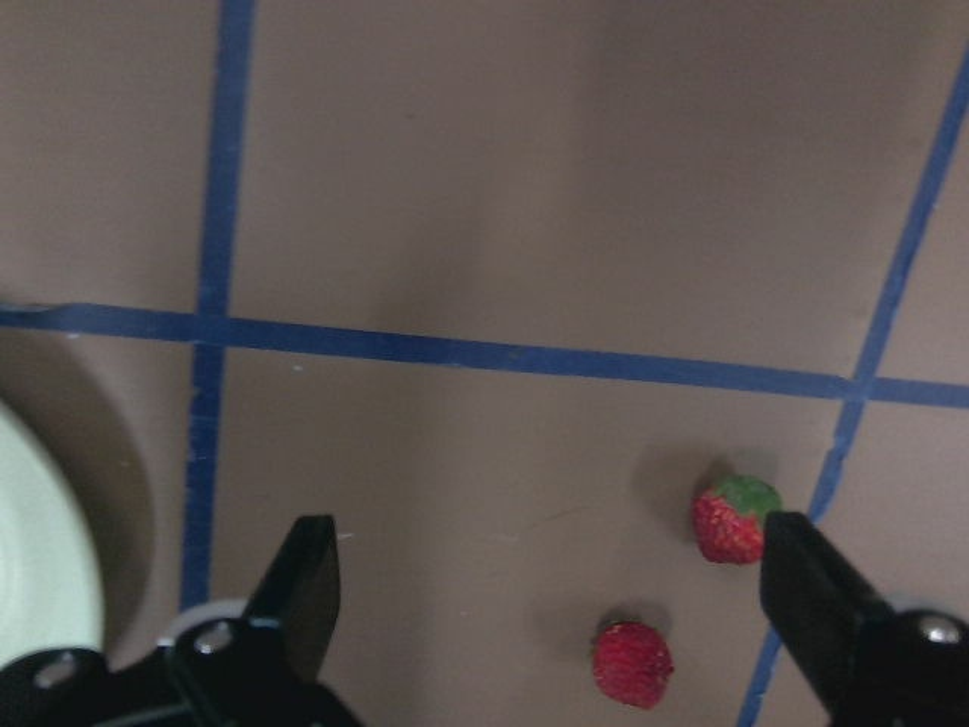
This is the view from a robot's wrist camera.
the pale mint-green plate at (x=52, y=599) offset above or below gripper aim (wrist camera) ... Down by 5.1 cm
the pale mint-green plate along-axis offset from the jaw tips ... 5.5 cm
